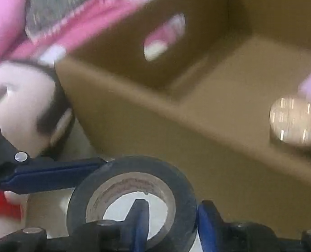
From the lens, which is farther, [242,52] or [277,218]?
[242,52]

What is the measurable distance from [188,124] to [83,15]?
632 mm

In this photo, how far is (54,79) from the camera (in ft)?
1.087

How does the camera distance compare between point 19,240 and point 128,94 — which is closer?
point 19,240

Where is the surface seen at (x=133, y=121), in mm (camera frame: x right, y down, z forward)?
(-17, -4, 259)

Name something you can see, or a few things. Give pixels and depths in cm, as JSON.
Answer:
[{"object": "plush doll", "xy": [7, 103], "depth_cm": 30.0}, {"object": "gold-lidded jar", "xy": [300, 121], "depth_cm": 27.8}]

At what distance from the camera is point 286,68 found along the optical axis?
40.2 cm

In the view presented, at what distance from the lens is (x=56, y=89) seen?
32.4 centimetres

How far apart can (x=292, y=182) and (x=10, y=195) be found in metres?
0.227

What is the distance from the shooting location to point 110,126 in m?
0.295

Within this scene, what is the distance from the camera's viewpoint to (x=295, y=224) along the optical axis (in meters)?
0.196

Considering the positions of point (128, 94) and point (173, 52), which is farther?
point (173, 52)

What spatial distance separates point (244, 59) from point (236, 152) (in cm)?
27.1

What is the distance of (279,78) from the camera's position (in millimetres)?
390

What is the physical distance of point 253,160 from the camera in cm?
18.5

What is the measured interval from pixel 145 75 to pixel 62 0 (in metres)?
0.509

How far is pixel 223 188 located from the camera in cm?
22.9

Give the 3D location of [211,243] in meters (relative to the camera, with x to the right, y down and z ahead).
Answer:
(0.017, 0.035, 0.094)
